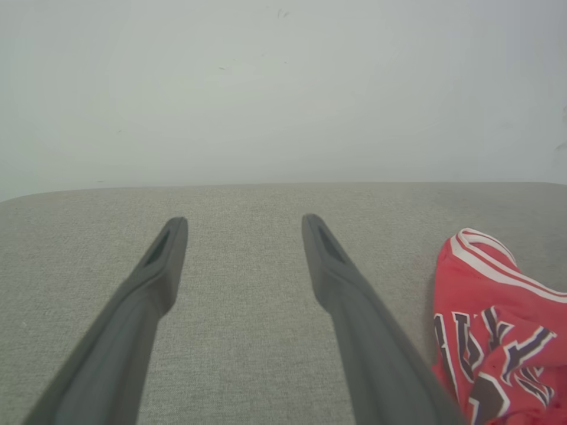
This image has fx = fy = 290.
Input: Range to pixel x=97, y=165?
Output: 56.7 centimeters
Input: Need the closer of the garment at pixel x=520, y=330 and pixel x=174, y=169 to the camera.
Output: the garment at pixel x=520, y=330
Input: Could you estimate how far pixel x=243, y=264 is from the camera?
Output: 30.0 centimeters
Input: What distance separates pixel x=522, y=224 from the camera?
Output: 41.4 centimeters
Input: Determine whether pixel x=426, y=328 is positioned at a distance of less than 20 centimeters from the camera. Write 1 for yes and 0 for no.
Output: 0
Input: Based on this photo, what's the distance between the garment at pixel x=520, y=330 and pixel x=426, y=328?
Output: 7.1 centimeters
